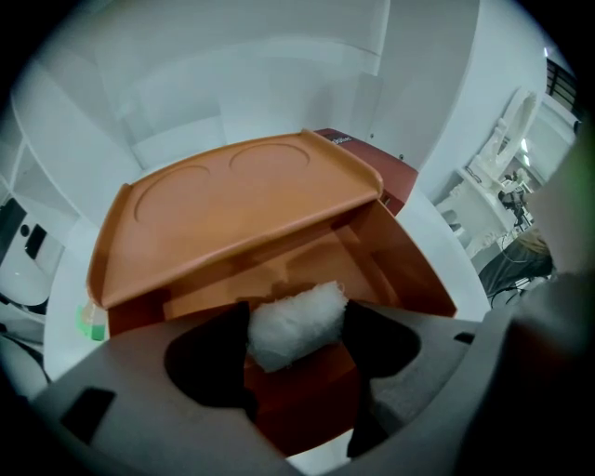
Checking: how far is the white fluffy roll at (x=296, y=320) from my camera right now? ~7.7 cm
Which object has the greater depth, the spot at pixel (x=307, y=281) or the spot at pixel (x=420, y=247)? The spot at pixel (x=420, y=247)
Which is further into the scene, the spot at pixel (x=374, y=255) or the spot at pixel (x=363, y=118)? The spot at pixel (x=363, y=118)
